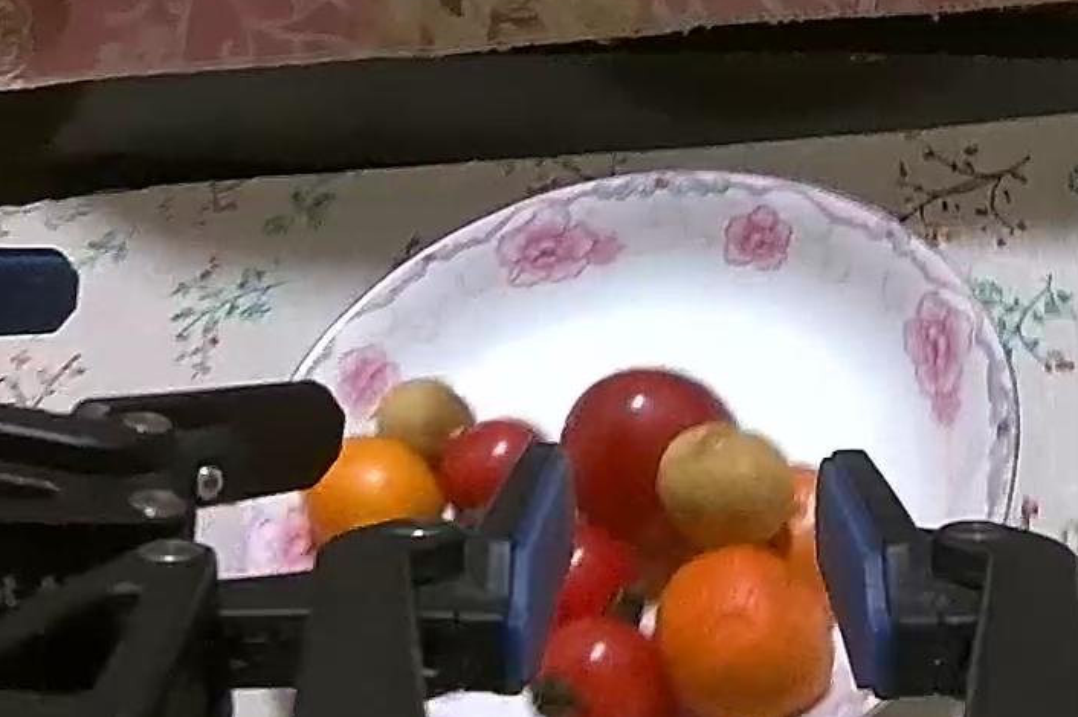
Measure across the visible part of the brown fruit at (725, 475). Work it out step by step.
True span: about 2.5 cm
Endpoints: (719, 422), (733, 546)
Span in the image = sqrt((733 - 719)^2 + (546 - 422)^2) = 125 px
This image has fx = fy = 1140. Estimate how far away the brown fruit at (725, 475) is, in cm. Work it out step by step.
Depth = focal length * true span / span in the image = 1140 * 2.5 / 125 = 22.8 cm
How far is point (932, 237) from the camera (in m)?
0.33
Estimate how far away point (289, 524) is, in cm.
25.8
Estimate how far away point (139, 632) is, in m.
0.08
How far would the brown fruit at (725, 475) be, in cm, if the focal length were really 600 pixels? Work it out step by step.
Depth = focal length * true span / span in the image = 600 * 2.5 / 125 = 12.0 cm
